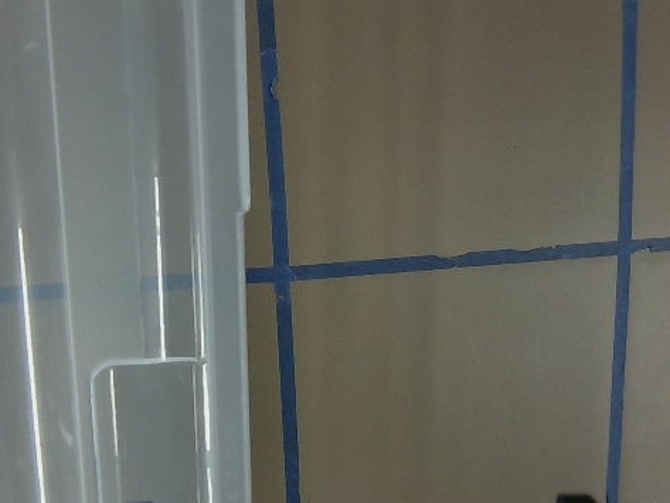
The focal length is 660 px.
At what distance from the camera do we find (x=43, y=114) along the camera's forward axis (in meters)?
0.38

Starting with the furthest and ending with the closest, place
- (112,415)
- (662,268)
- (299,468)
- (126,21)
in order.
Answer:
(662,268)
(299,468)
(112,415)
(126,21)

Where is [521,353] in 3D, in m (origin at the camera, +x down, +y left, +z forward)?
(0.071, -0.130, 0.464)

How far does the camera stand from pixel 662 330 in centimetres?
48.3

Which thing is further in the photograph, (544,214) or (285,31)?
(544,214)

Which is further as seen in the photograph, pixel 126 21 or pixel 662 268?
pixel 662 268

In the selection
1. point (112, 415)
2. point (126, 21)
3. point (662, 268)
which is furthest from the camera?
point (662, 268)

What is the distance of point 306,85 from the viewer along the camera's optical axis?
0.41 metres

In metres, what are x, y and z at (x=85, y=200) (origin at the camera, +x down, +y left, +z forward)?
(-0.031, 0.149, 0.390)

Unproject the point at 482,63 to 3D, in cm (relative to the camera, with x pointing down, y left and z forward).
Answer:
(-11.9, -9.3, 42.6)

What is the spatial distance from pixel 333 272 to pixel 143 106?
0.15m

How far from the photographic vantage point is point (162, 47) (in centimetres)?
38.6

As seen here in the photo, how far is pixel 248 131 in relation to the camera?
403 mm

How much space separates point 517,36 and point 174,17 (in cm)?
21.3

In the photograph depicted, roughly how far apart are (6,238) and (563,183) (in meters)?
0.36

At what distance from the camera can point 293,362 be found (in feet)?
1.42

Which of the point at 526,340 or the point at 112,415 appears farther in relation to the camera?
the point at 526,340

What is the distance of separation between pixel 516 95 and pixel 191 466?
0.32 meters

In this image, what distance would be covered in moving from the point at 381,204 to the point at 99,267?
18.1 centimetres

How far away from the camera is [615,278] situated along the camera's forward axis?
1.538ft

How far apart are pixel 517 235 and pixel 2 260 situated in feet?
1.08

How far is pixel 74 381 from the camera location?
405mm

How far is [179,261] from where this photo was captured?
407 mm
